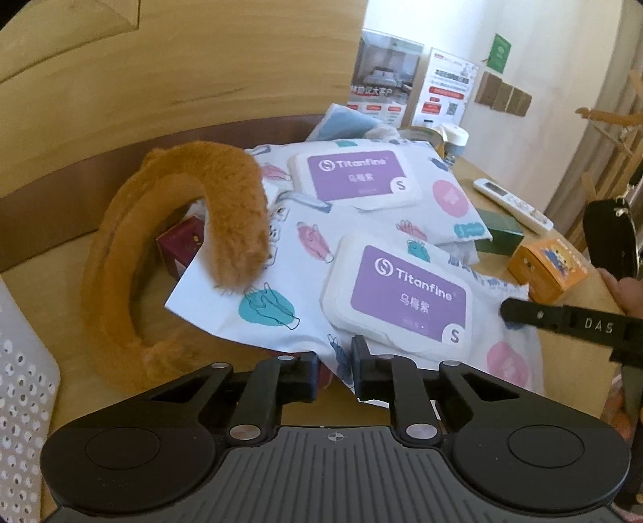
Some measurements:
Input: Could you estimate how far pixel x=347, y=237 is from the camera?
(a) 4.7in (b) 7.7in
Output: b
Input: Could you work out the distance between pixel x=572, y=391 and pixel x=553, y=206?
(a) 112.7in (b) 33.7in (c) 50.4in (d) 75.4in
Output: c
Input: Work out how far pixel x=503, y=313 is from the camera's viewpoint.
(a) 1.2in (b) 2.3in (c) 8.0in (d) 4.3in
Output: c
Input: depth of pixel x=211, y=50
(a) 4.3in (b) 8.3in
Output: b
Input: Is pixel x=572, y=391 farther from the camera than pixel x=225, y=285?
(a) Yes (b) No
Output: a
Input: Depth reading at pixel x=553, y=206?
(a) 23.5in (b) 82.8in (c) 44.1in (d) 12.5in
Output: c
